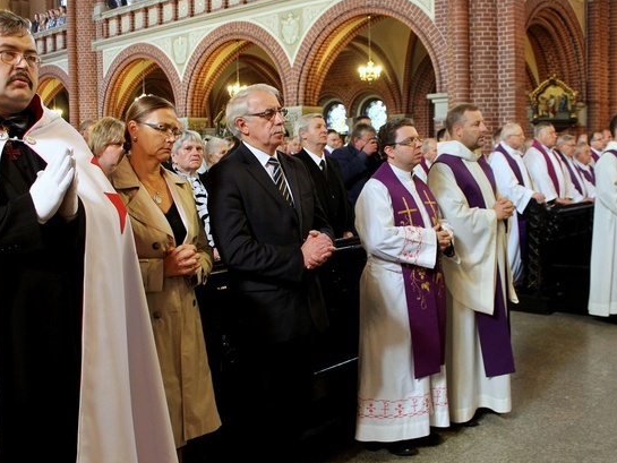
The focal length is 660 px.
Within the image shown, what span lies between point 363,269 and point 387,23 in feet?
45.1

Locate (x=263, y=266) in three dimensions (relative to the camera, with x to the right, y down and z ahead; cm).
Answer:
(-19, 14, 275)

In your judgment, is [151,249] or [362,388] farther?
[362,388]

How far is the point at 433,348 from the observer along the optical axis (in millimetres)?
3718

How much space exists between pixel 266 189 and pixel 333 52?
11.1m

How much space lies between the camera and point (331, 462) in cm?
365

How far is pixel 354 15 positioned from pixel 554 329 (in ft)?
26.3

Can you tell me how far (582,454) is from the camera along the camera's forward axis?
12.0ft

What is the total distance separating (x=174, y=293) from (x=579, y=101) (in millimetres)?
12450

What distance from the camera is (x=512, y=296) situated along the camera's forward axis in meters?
4.36

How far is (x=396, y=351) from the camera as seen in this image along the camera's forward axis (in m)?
3.71

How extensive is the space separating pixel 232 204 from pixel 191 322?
0.52 metres

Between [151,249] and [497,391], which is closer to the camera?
[151,249]

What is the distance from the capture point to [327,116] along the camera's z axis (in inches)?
810

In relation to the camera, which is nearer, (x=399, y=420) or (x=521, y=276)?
(x=399, y=420)

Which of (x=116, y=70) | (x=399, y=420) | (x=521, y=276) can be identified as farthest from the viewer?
(x=116, y=70)

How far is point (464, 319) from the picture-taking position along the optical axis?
4.17 meters

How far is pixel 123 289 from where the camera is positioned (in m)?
2.21

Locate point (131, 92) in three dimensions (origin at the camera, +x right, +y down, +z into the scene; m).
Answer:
(-5.01, -3.95, 18.67)

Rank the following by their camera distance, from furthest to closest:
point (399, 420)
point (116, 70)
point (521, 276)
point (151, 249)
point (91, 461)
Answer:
point (116, 70) → point (521, 276) → point (399, 420) → point (151, 249) → point (91, 461)

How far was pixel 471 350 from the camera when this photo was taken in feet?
13.6

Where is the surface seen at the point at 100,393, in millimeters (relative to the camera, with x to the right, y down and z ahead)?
(-652, 506, 2077)

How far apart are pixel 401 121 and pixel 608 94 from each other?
1162 centimetres
